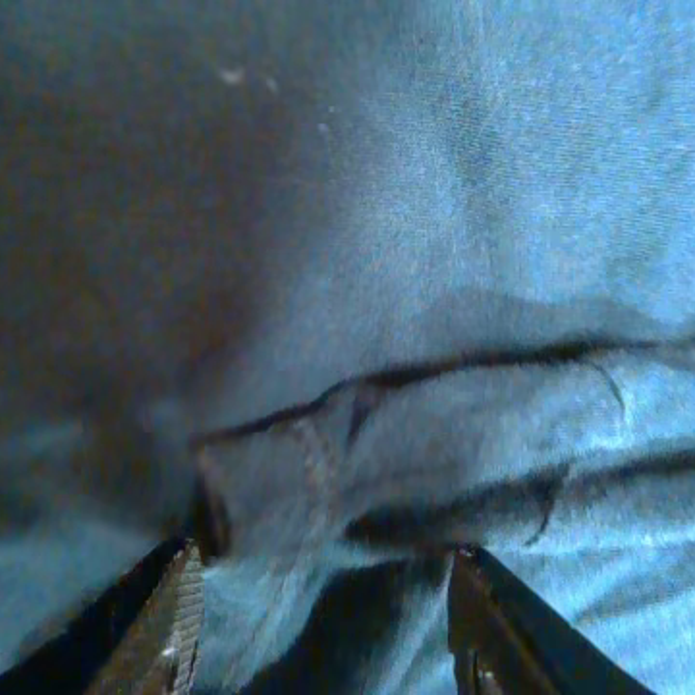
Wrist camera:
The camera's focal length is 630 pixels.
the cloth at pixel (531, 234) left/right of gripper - Right
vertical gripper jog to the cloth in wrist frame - Up 4.6 cm
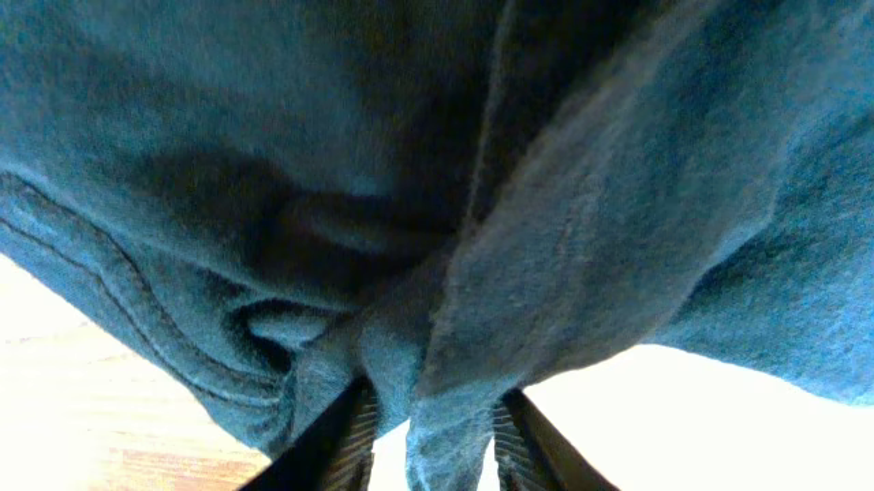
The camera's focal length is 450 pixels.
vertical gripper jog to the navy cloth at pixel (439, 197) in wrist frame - Up 4.4 cm
